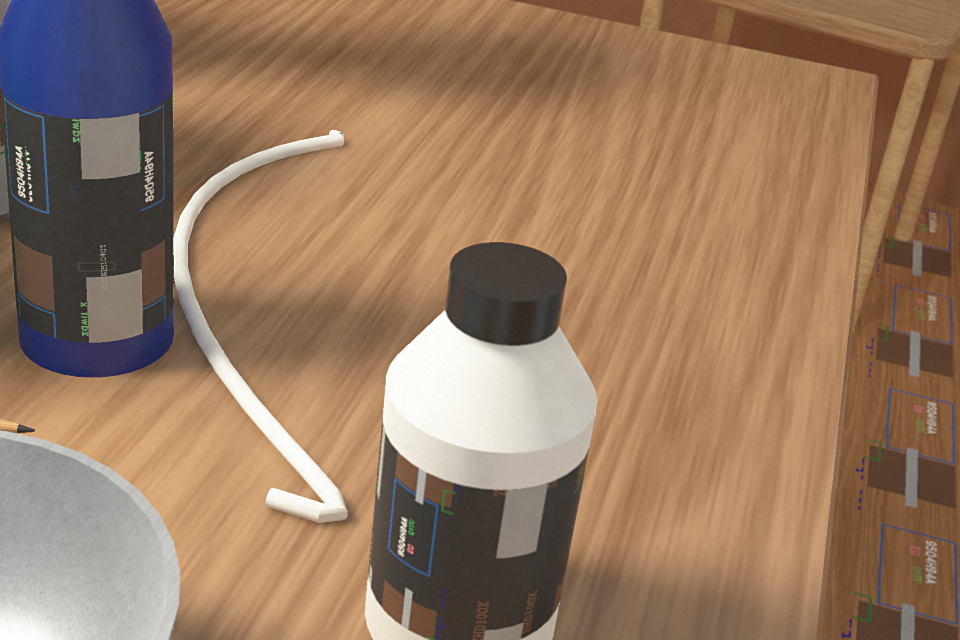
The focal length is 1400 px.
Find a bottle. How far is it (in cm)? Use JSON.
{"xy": [481, 458], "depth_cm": 35.1}
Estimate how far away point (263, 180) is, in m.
0.643
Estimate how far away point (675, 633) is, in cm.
42.1
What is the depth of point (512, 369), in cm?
35.1
